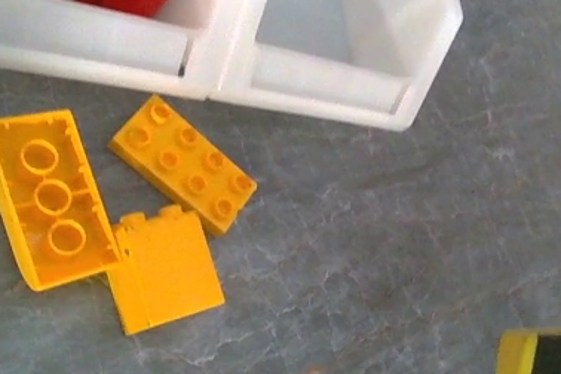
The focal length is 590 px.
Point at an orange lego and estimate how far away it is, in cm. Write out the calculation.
Pixel: (162, 147)
Edge pixels: (131, 119), (236, 213)
Size in the image = sqrt((236 - 131)^2 + (213 - 119)^2) = 141 px
Real size: about 6.2 cm
Distance = focal length * real size / size in the image = 590 * 6.2 / 141 = 25.9 cm
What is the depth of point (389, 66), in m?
0.324
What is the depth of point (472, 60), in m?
0.431
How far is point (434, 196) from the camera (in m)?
0.361
